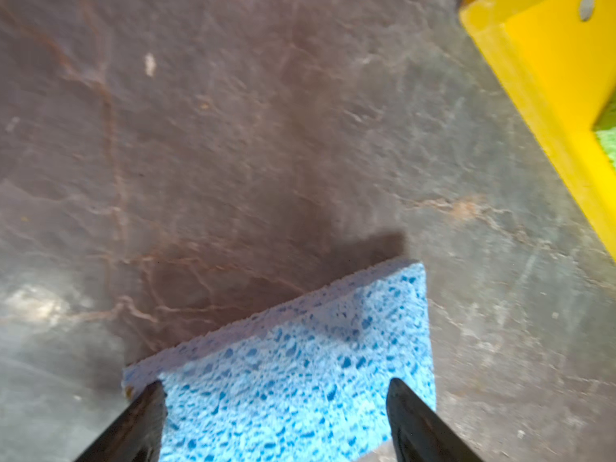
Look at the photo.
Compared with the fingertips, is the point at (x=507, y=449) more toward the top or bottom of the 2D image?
bottom

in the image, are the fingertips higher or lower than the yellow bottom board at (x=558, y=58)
lower

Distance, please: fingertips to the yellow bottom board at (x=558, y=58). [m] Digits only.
0.173

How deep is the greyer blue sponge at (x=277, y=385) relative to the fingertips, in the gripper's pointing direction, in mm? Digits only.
6

